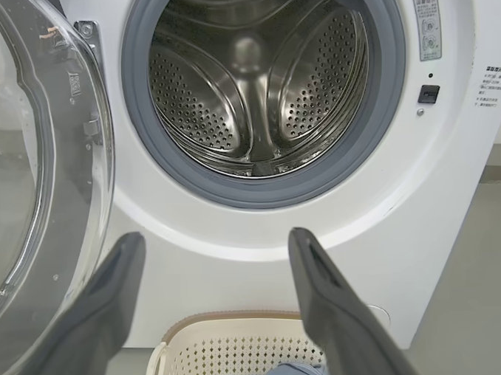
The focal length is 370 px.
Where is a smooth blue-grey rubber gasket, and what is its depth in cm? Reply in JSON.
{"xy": [265, 193], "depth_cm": 48.8}
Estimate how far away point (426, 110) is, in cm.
43.5
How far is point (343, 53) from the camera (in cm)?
70.7
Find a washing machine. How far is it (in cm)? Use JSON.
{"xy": [255, 69], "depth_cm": 72.0}
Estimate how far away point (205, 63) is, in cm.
71.8
